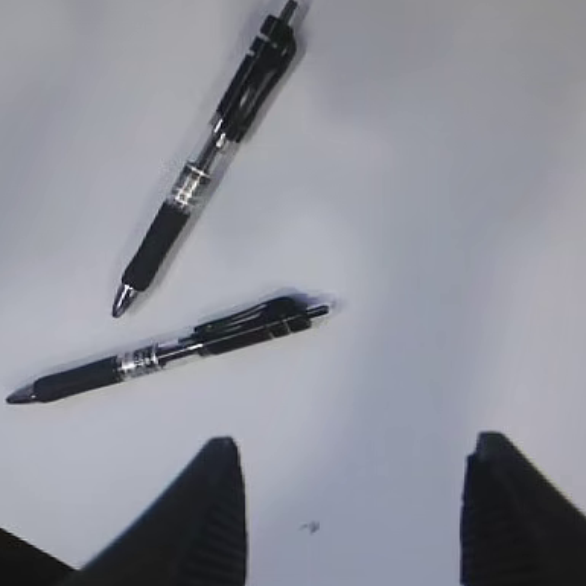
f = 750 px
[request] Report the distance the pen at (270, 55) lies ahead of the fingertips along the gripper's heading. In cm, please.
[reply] 20.3 cm or so.
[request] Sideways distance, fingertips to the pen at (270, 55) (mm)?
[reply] For the pen at (270, 55): 26 mm to the left.
